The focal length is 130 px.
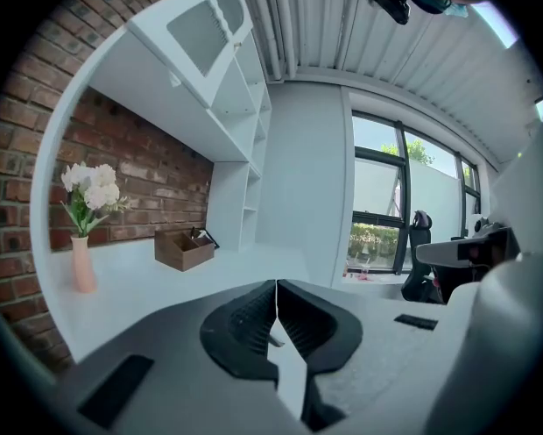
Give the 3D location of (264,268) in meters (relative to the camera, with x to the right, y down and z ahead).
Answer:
(-0.028, 0.222, 0.550)

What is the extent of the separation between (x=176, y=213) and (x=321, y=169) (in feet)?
4.094

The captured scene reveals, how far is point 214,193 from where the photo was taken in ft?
2.400

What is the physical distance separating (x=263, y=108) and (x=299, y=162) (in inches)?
23.84

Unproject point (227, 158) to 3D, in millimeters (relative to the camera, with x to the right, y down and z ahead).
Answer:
(-244, -326, 673)

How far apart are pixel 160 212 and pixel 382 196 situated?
89.01 inches

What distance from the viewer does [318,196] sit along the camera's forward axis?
3.988 feet

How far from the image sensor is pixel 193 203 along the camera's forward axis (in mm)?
721

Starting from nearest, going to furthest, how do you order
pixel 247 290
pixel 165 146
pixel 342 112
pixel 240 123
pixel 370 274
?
pixel 247 290 → pixel 165 146 → pixel 240 123 → pixel 342 112 → pixel 370 274

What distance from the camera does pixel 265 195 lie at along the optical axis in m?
1.275

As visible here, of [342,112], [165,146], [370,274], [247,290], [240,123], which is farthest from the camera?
[370,274]

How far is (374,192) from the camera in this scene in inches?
59.01

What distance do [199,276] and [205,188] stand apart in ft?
2.001

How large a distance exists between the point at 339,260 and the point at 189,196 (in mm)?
1344

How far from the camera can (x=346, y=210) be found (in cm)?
118.0

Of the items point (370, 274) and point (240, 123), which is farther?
point (370, 274)

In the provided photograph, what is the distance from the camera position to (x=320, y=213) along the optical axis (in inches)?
47.70

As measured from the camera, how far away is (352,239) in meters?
1.482

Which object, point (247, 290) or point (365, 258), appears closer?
point (247, 290)

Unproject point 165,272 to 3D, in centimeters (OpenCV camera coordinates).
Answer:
(-35.4, 18.5, 35.9)

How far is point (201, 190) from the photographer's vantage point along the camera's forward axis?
30.74 inches

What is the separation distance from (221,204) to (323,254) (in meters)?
1.017
